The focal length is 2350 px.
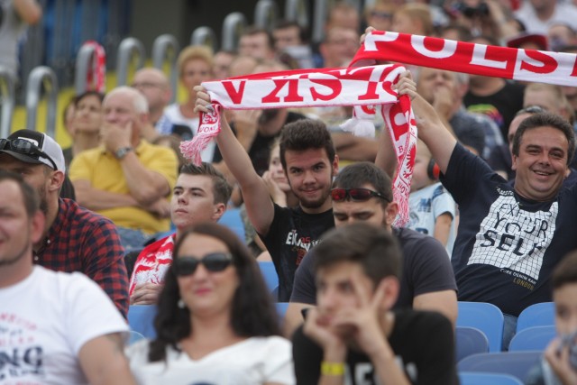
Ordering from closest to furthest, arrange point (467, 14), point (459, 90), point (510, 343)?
point (510, 343) → point (459, 90) → point (467, 14)

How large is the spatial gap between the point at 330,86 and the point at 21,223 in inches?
167

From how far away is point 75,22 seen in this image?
2737 centimetres

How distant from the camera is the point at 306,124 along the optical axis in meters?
11.9

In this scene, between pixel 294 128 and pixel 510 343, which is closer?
pixel 510 343

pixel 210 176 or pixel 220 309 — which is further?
pixel 210 176

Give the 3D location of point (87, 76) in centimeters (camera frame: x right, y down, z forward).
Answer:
(-175, -101, 2037)

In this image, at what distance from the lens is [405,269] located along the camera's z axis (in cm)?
969

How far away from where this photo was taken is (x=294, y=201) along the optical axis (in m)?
14.1

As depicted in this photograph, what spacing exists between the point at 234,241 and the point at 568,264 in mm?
1234

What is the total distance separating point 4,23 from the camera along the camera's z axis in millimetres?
21062

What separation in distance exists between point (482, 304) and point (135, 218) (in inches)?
219

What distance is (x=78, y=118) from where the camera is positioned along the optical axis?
17609mm

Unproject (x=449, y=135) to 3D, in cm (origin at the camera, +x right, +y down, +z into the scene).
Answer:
(83, -29, 1205)

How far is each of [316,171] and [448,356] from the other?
14.2ft

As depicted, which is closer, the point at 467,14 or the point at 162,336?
the point at 162,336

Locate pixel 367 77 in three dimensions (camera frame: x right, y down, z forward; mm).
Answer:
(396, -575, 11797)

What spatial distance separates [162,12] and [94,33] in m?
3.52

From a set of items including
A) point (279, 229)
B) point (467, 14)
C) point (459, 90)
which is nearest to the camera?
point (279, 229)

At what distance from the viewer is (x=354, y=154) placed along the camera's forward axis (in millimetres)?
16187

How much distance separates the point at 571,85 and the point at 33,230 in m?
4.84

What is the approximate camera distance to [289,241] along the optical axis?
11703 millimetres

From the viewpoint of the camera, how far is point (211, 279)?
7691mm
